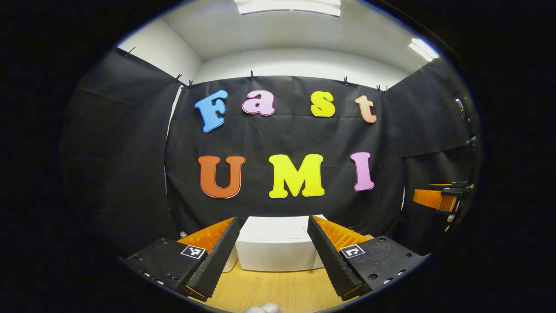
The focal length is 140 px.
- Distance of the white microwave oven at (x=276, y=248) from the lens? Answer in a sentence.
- The white microwave oven at (x=276, y=248) appears at a camera distance of 38 centimetres.
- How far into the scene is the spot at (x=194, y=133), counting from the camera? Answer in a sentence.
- Looking through the camera, the spot at (x=194, y=133) is about 78 centimetres away.
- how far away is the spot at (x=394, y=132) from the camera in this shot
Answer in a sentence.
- The spot at (x=394, y=132) lies at roughly 80 centimetres from the camera.
